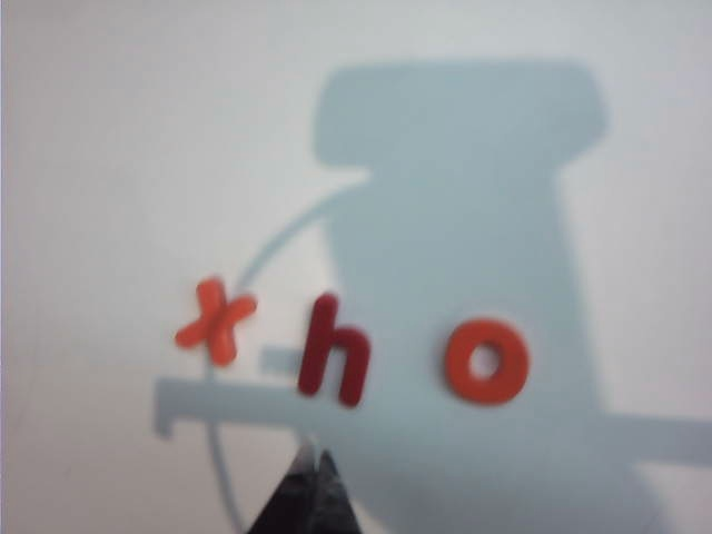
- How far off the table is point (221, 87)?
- 0.0 centimeters
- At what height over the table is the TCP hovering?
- 6.6 centimeters
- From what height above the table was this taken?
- 15.7 centimeters
